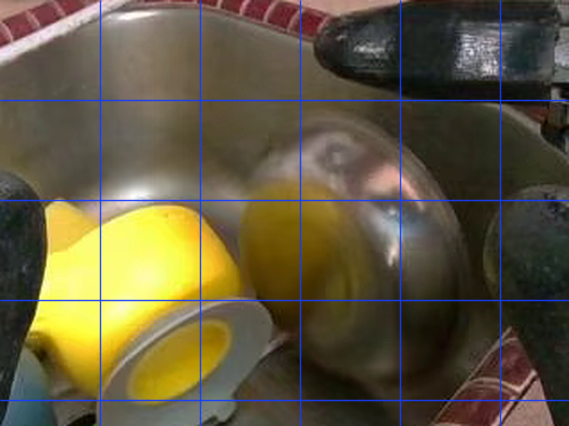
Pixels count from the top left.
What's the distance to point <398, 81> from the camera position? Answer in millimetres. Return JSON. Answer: {"value_mm": 218}
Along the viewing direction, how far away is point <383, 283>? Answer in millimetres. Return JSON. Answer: {"value_mm": 316}
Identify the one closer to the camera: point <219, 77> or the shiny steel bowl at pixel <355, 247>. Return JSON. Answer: {"value": "shiny steel bowl at pixel <355, 247>"}
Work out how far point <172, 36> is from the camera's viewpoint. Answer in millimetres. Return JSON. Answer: {"value_mm": 448}
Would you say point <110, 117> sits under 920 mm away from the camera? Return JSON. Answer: {"value": true}
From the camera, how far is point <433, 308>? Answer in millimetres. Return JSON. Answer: {"value_mm": 319}
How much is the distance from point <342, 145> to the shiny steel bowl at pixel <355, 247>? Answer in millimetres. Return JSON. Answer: {"value_mm": 45}
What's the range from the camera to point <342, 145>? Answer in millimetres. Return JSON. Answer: {"value_mm": 323}
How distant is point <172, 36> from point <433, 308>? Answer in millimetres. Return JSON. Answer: {"value_mm": 240}
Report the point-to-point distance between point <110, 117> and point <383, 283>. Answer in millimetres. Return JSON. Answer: {"value_mm": 234}
